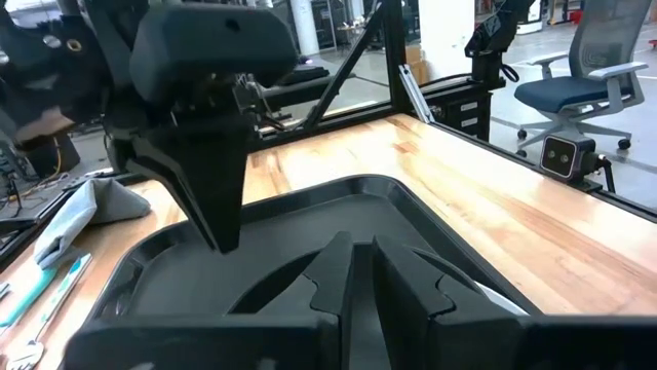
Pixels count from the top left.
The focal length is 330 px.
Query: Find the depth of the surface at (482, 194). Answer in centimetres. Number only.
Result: 41.8
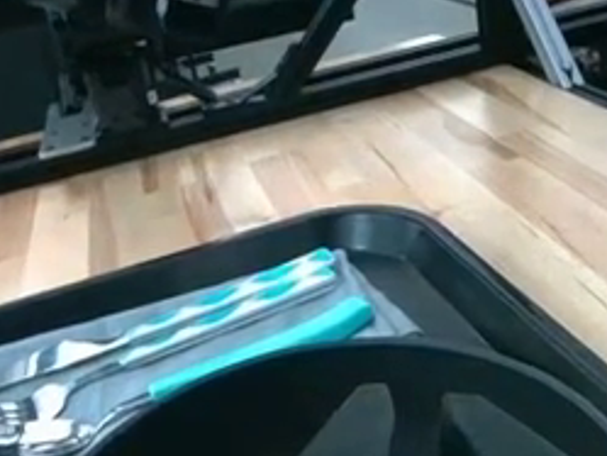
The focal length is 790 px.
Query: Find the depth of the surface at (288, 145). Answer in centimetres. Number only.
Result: 68.7
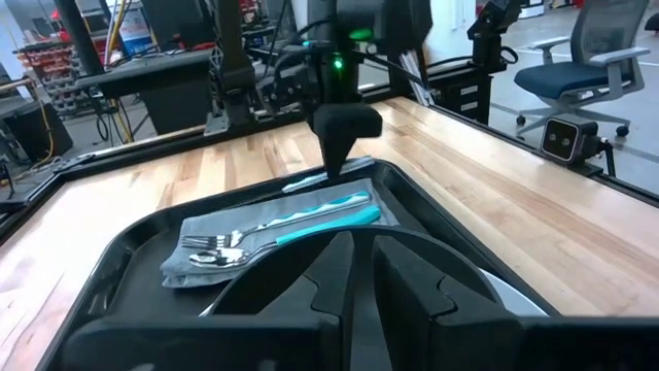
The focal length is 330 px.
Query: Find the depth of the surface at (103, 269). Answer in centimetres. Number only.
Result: 33.8
